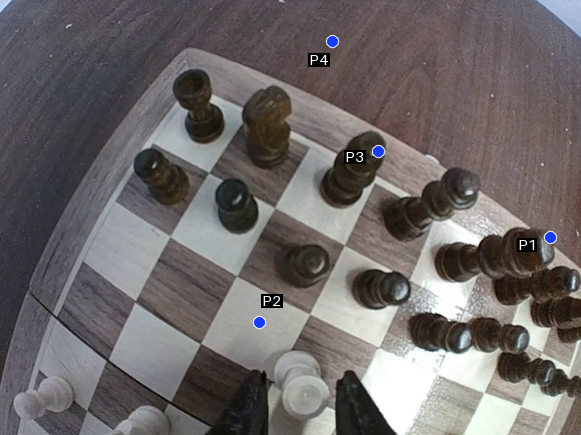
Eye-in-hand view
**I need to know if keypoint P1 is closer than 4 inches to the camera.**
Yes.

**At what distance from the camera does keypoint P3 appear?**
3.2 inches.

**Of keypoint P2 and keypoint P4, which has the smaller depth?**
Keypoint P2.

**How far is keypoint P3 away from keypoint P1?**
2.2 inches.

